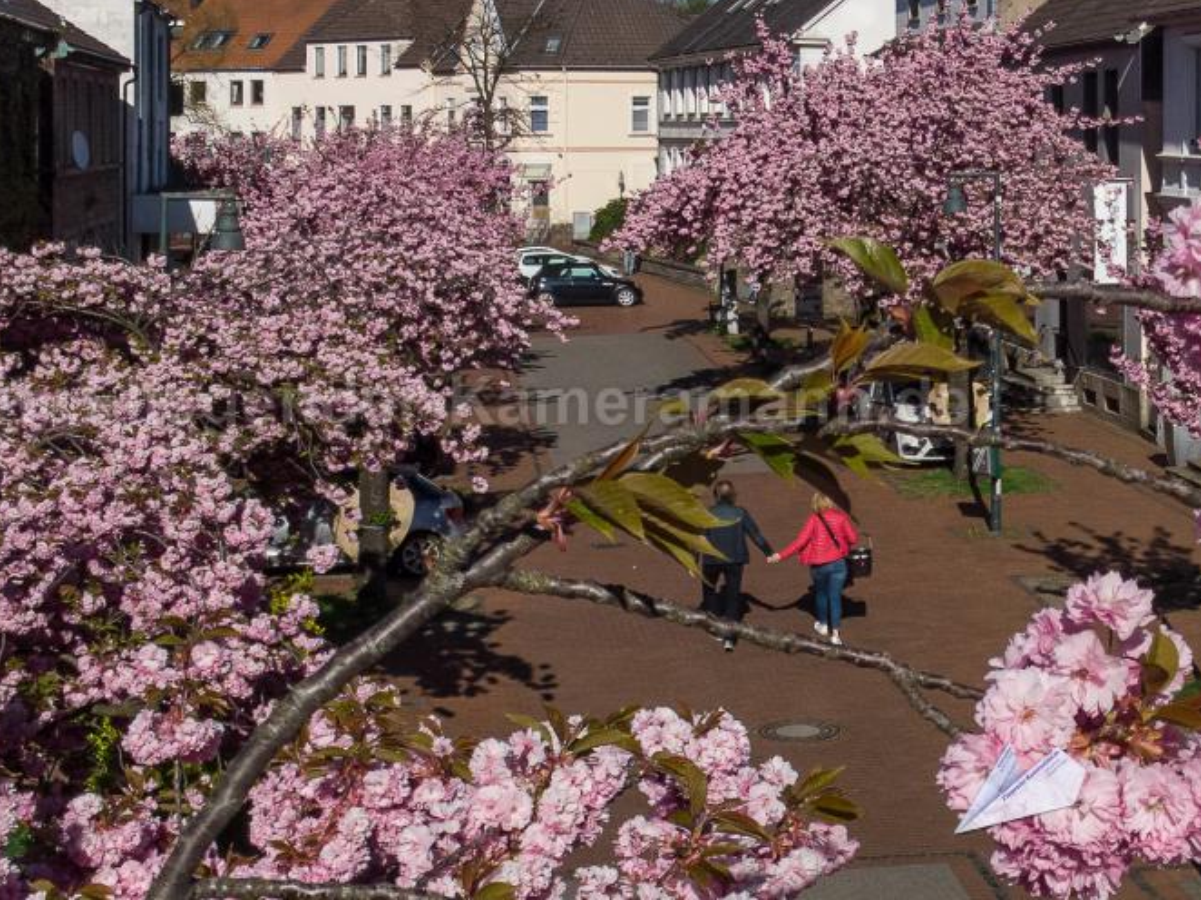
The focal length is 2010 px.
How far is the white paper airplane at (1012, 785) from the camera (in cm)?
314.1
